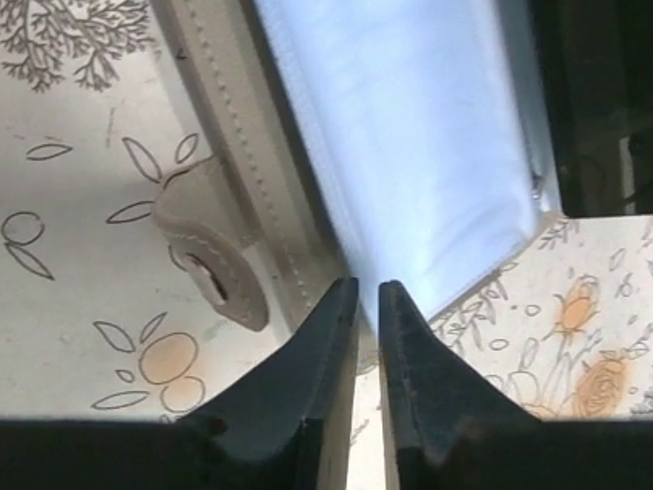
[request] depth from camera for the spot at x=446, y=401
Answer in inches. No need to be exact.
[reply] 3in, roughly.
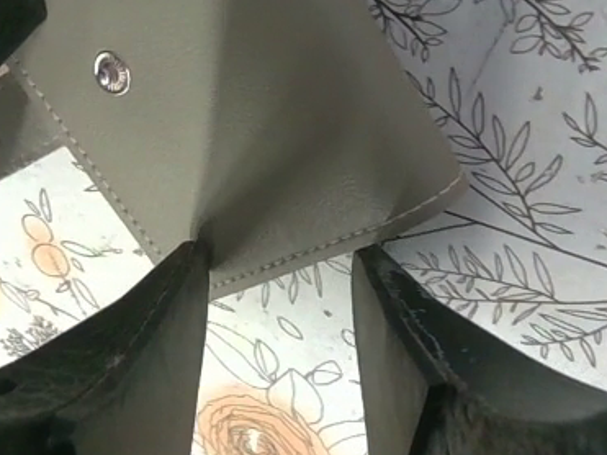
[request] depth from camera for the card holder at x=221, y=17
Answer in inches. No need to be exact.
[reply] 5in, roughly.
